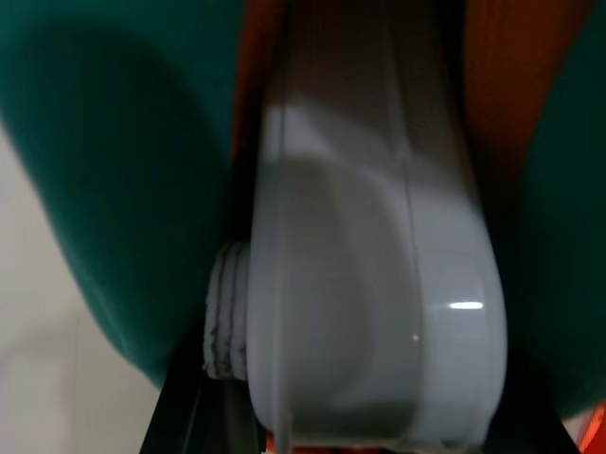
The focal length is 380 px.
3D dist point [460, 244] to point [187, 288]: 0.05 m.
3D dist point [442, 331] to point [403, 88]: 0.04 m.
3D dist point [93, 87] to point [238, 112]: 0.02 m.
depth at point [238, 112]: 0.06 m.
range to point [403, 88]: 0.07 m.
point [442, 331] camera range: 0.05 m.
